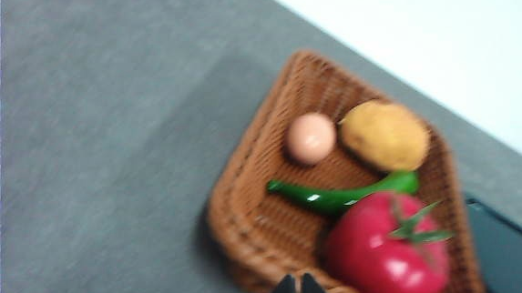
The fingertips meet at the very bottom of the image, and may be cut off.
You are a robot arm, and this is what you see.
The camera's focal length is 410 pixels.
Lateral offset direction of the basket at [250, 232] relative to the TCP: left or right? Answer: For the basket at [250, 232], it's left.
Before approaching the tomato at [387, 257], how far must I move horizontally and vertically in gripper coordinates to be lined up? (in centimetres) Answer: It's 5.2 centimetres to the right and 5.6 centimetres down.
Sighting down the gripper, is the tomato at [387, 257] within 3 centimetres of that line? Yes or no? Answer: no
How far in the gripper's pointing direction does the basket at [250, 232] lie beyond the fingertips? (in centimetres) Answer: Roughly 9.5 centimetres.
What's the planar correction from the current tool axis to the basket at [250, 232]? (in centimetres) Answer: The alignment correction needed for the basket at [250, 232] in gripper coordinates is 2.7 centimetres to the left and 3.0 centimetres down.
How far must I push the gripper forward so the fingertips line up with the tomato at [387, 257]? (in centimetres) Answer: 11.3 centimetres from the fingertips.
